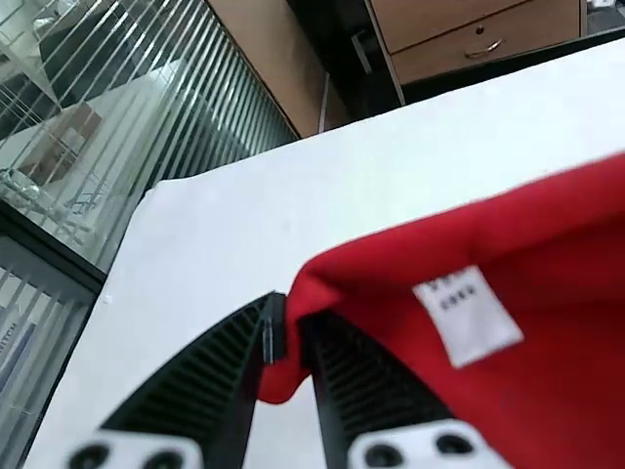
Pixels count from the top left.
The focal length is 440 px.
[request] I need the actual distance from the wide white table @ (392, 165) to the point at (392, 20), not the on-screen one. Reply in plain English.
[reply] The straight-line distance between the wide white table @ (392, 165) and the point at (392, 20) is 112.9 cm.
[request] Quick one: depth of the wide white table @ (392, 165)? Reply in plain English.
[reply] The wide white table @ (392, 165) appears at a camera distance of 52.0 cm.
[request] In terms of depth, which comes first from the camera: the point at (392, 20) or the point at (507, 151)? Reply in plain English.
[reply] From the camera's viewpoint, the closer of the point at (392, 20) and the point at (507, 151) is the point at (507, 151).
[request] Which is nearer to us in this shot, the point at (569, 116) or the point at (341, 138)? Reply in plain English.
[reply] When the point at (569, 116) and the point at (341, 138) are compared by distance to the camera, the closer is the point at (569, 116).
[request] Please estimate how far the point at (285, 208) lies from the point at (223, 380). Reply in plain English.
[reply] As the crow flies, the point at (285, 208) to the point at (223, 380) is 47.7 cm.
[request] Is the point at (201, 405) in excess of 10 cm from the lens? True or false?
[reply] False.
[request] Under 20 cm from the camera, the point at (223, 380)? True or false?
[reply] True.
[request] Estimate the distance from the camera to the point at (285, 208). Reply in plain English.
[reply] In camera coordinates, the point at (285, 208) has a depth of 56.7 cm.
